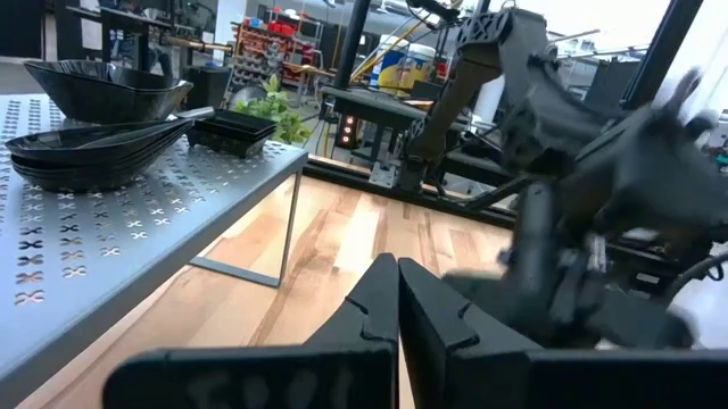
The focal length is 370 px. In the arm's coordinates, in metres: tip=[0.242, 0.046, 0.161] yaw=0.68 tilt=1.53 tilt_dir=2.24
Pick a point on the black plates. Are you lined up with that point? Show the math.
Black plates: at (96, 148)
Where the gripper would land if lowered straight down: (369, 370)
Offset right in the image ≈ -0.146 m
Offset up in the image ≈ 0.087 m
Image right, in the arm's axes = (cos(yaw), sin(yaw)) = (cos(0.68), sin(0.68)) = (0.778, 0.629)
Image up, in the arm's axes = (-sin(yaw), cos(yaw)) = (-0.629, 0.778)
Move = offset right · image right + offset up · image up = -0.146 · (0.778, 0.629) + 0.087 · (-0.629, 0.778) = (-0.168, -0.024) m
Goal = tip + move = (0.242, 0.046) + (-0.168, -0.024) = (0.074, 0.022) m
Length of the move = √((-0.168)² + (-0.024)²) = 0.170 m
Lined up (within 0.02 m)? 0.170 ≥ 0.02, so no
